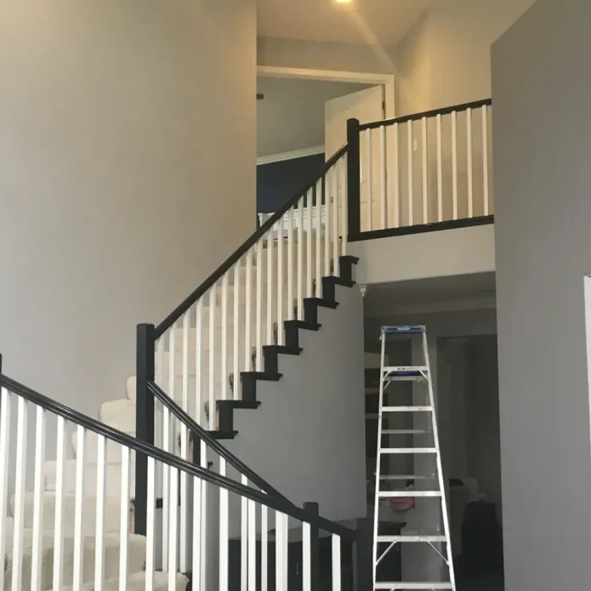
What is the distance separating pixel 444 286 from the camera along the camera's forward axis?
6296mm

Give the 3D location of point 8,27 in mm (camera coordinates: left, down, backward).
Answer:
(1742, -1629, -5073)

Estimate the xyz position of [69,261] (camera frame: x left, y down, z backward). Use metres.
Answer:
(1.45, -0.22, -5.32)

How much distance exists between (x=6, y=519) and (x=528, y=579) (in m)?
2.69

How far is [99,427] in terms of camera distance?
3.24m

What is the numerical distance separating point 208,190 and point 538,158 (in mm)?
3033

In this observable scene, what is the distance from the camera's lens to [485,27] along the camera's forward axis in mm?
7528

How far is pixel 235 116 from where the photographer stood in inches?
279

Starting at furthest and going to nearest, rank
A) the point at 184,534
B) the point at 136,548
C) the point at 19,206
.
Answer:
the point at 19,206 > the point at 136,548 > the point at 184,534

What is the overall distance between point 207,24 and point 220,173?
124cm

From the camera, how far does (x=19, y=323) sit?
4.92 meters

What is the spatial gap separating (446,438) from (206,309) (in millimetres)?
3241

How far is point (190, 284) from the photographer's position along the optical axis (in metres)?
6.39

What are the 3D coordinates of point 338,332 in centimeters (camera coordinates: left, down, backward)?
(-31, 28, -600)

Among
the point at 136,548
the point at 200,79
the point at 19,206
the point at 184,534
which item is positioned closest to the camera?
the point at 184,534

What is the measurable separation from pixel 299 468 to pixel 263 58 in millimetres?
4615

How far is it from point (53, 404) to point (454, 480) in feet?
21.3

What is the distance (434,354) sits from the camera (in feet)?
24.5

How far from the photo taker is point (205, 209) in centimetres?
663

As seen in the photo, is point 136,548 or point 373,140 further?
point 373,140

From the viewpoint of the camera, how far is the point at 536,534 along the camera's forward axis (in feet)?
14.1

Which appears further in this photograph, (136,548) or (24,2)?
(24,2)
